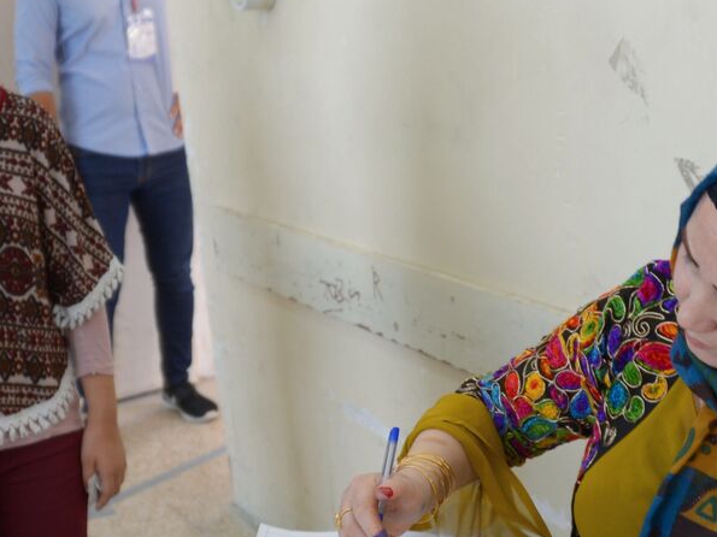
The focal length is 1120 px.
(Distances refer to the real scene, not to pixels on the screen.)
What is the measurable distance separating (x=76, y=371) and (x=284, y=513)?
3.73 feet

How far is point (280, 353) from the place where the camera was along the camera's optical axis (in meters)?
2.61

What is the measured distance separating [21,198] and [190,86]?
107 cm

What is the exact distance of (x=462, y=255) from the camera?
6.38 ft

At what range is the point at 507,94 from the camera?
176 centimetres

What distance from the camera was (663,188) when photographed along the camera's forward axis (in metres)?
1.52

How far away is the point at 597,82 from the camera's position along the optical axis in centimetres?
159

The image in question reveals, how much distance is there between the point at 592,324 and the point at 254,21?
1254mm

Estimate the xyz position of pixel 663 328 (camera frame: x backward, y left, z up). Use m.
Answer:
(-1.28, -0.35, -0.07)

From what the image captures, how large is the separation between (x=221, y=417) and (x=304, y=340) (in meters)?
1.25

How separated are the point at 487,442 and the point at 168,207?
227 cm

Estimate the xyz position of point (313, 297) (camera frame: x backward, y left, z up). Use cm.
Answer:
(-237, 10, -6)

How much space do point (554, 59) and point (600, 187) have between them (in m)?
0.20

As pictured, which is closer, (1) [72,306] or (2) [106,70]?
(1) [72,306]

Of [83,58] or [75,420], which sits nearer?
[75,420]

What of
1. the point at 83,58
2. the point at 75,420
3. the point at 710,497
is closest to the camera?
the point at 710,497

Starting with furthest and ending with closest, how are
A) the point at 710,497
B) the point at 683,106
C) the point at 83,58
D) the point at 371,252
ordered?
the point at 83,58
the point at 371,252
the point at 683,106
the point at 710,497

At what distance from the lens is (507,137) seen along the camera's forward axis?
178 cm

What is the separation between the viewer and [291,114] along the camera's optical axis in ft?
7.59

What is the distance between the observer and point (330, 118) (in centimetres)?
219

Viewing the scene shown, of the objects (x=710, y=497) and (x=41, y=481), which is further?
(x=41, y=481)

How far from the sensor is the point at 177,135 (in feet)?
11.3

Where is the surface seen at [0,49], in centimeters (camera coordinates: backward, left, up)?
(-348, 111, 67)
